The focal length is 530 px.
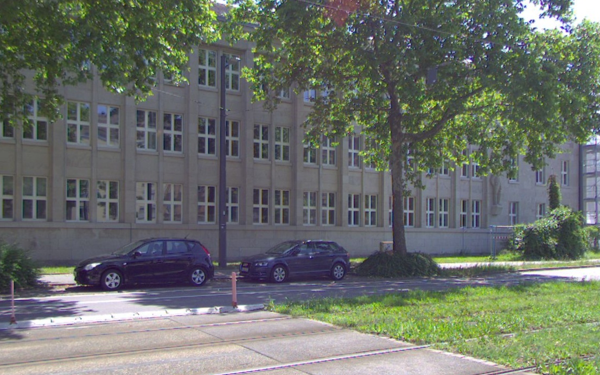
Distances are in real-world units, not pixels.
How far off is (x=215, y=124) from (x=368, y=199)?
37.4 ft

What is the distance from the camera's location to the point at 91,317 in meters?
8.86

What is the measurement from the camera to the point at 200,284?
1611 centimetres

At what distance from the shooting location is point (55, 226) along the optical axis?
23.5m

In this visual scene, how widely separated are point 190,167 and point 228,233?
3881 millimetres

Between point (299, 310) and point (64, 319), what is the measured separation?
4.18m

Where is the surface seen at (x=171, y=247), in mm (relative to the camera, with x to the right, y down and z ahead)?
(-4241, 1900, 17274)

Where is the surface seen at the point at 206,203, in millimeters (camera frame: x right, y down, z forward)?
(-5860, 980, 33154)

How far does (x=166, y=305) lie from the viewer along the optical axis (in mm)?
10986

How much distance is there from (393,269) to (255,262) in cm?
624

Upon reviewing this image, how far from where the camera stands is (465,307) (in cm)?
1061

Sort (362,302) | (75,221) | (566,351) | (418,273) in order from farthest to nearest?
1. (75,221)
2. (418,273)
3. (362,302)
4. (566,351)

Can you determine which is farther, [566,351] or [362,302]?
[362,302]

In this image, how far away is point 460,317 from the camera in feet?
30.9

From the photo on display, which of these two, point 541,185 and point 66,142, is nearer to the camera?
point 66,142

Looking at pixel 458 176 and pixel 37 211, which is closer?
pixel 37 211

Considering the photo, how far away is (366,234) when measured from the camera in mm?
33668

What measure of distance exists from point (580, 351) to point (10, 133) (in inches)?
1125

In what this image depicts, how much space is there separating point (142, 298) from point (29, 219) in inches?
534

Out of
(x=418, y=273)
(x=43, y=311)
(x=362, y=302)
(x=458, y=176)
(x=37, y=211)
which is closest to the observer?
(x=43, y=311)

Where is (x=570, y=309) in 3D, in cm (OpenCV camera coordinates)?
(500, 219, 1020)

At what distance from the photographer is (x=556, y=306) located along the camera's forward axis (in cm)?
1057

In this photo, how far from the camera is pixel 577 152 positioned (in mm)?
45969
